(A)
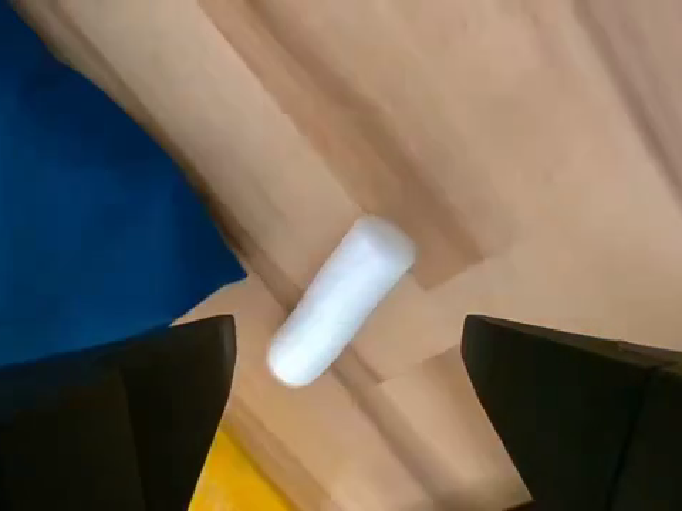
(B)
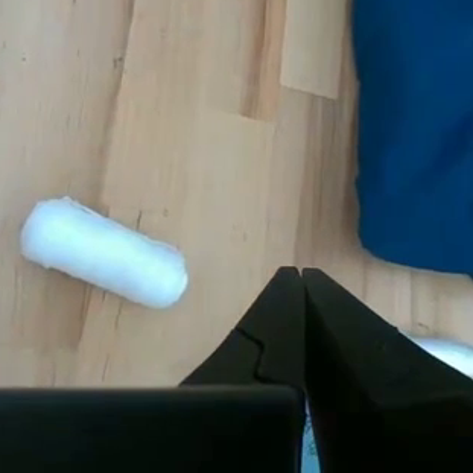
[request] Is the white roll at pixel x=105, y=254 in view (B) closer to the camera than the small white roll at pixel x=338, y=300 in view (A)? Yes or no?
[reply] No
